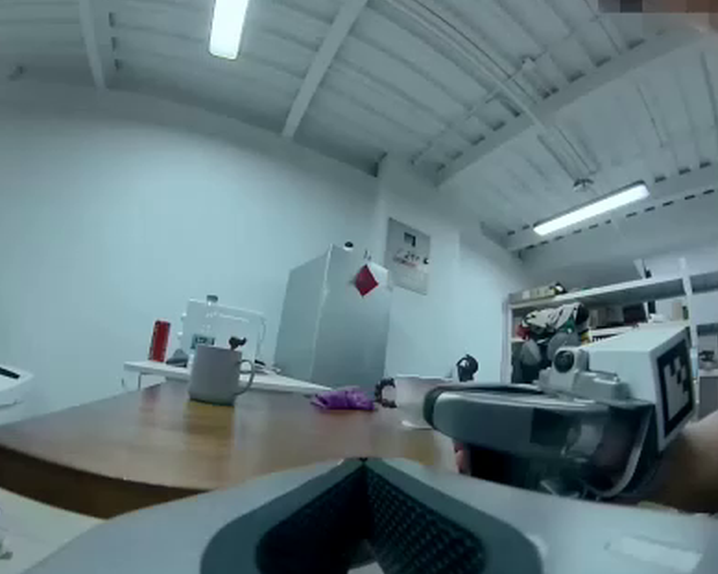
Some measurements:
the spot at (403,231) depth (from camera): 240.5 cm
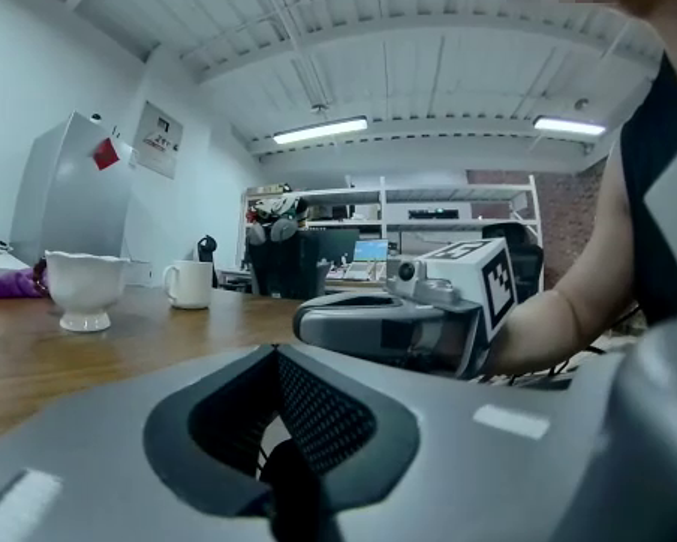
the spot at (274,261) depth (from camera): 117.8 cm
